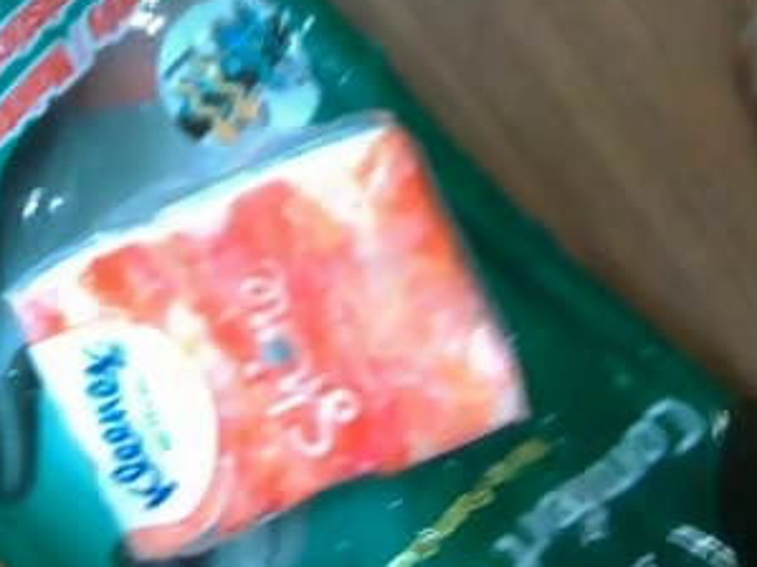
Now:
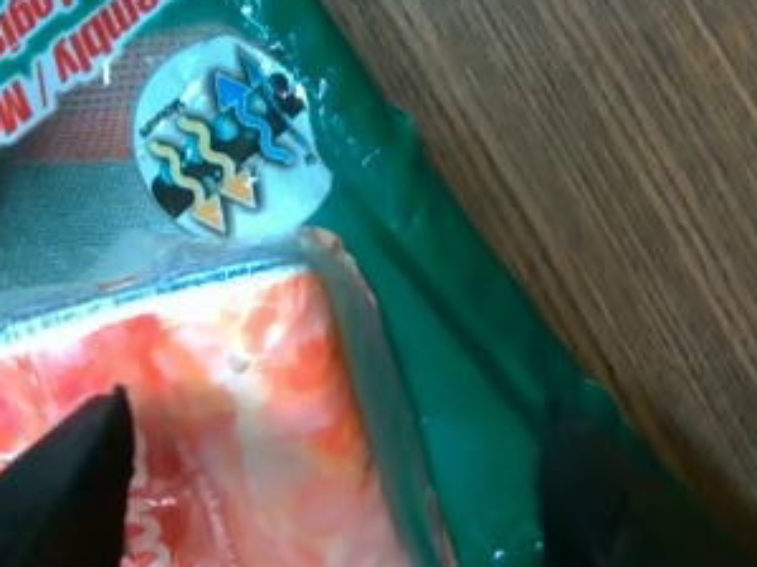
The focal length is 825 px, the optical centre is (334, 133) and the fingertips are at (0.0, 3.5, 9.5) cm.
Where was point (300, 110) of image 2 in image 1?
[291, 42]
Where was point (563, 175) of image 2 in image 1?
[491, 78]
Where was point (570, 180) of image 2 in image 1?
[497, 81]
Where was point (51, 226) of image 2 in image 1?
[100, 158]
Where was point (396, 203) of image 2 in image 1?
[371, 107]
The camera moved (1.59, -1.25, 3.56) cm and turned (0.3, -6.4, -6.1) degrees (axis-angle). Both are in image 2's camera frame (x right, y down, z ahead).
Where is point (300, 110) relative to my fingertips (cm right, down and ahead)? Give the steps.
Match in image 1: (291, 42)
Lens distortion: small
Corrected for the turn = (291, 42) rotated by (-0.3, 6.4, 6.1) degrees = (393, 47)
Parallax in x = 393 - 300 = 93 px
Pixels from centre = 393 - 334 = 59 px
Depth = (focal length * move right - pixels from centre * move ahead) / parallax = (825 * 1.59 - 59 * 3.56) / 93 = (1311.75 - 210.04) / 93 = 1101.71 / 93 = 11.8 cm
Right of the camera = (x - centre x) * depth / focal length = (300 - 334) * 11.8 / 825 = -0.5 cm
Down from the camera = (y - centre y) * depth / focal length = (110 - 133) * 11.8 / 825 = -0.3 cm
Offset = (right, down, depth) - fingertips = (-0.5, -0.3, 11.8) - (0.0, 3.5, 9.5) = (-0.5, -3.8, 2.3) cm
Between the fingers? no
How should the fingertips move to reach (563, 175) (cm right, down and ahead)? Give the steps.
Match in image 1: (491, 78)
Lens distortion: small
Corrected for the turn = (491, 78) rotated by (-0.3, 6.4, 6.1) degrees = (594, 103)
Parallax in y = 103 - 175 = -72 px
Pixels from centre = 103 - 133 = -30 px
Depth = (focal length * move down - pixels from centre * move ahead) / parallax = (825 * (-1.25) - (-30) * 3.56) / (-72) = (-1031.25 - (-106.8)) / (-72) = -924.45 / (-72) = 12.8 cm
Right of the camera = (x - centre x) * depth / focal length = (563 - 334) * 12.8 / 825 = 3.6 cm
Down from the camera = (y - centre y) * depth / focal length = (175 - 133) * 12.8 / 825 = 0.7 cm
Offset = (right, down, depth) - fingertips = (3.6, 0.7, 12.8) - (0.0, 3.5, 9.5) = (3.6, -2.8, 3.3) cm
Between the fingers? no
